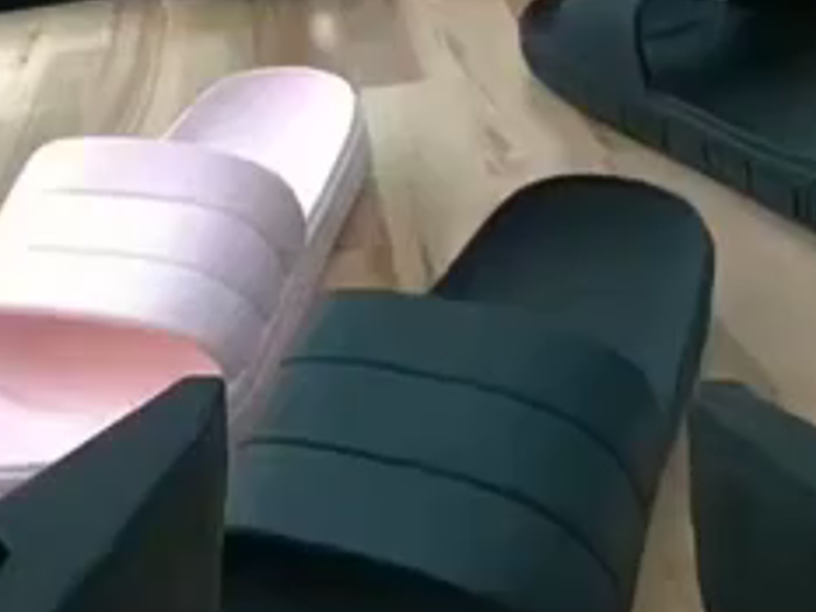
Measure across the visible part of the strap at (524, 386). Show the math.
Real size ~ 8.5 cm
Edges: (328, 307), (666, 443)
Apparent size = sqrt((666 - 328)**2 + (443 - 307)**2) = 364 px
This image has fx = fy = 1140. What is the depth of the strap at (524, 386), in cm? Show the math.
Depth = focal length * real size / apparent size = 1140 * 8.5 / 364 = 26.6 cm
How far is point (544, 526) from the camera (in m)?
0.232
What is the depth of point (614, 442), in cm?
24.6
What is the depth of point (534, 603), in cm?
22.2
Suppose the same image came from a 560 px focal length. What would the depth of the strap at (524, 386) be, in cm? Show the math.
Depth = focal length * real size / apparent size = 560 * 8.5 / 364 = 13.1 cm
